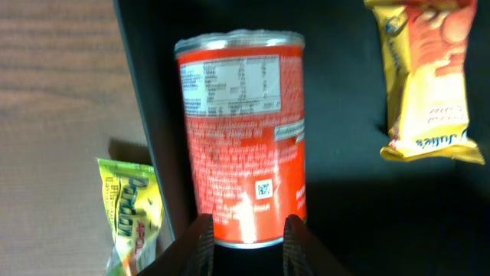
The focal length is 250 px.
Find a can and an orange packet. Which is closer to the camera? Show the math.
Can: pixel (241, 130), depth ≈ 10.9 cm
Orange packet: pixel (429, 77), depth ≈ 14.4 cm
Comparison: 10.9 < 14.4
Closer: can
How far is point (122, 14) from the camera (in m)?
0.093
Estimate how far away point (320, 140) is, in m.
0.184
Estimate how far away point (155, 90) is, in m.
0.117
